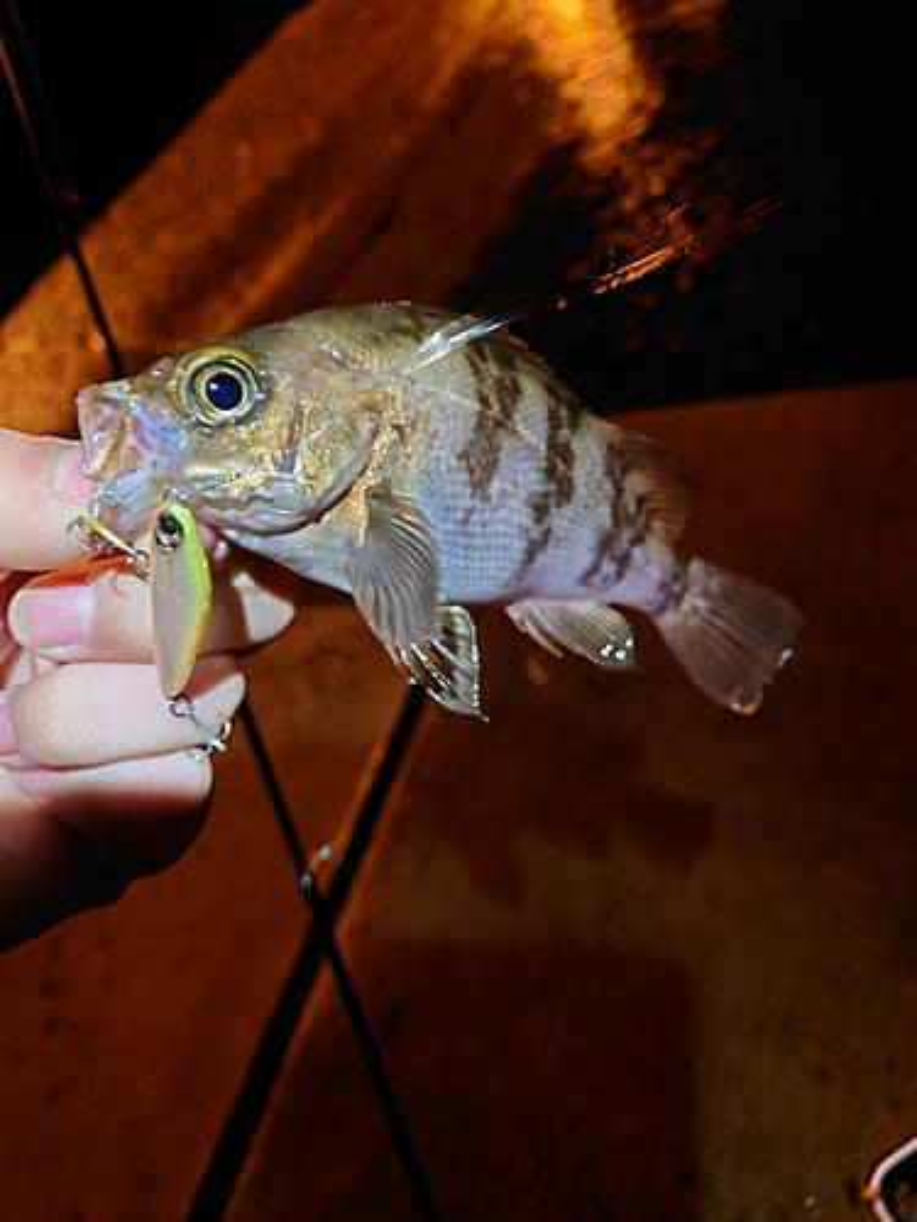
The fishing lure seen at (167, 600) — how wide is it in reality? (in millimeters) -> 9 millimeters.
How long would the fishing lure seen at (167, 600) be if I held it up to a ruler? (in millimeters) -> 41 millimeters.
Where along the depth axis is the rockfish, counting from the camera? (in millimeters) -> 223 millimeters.
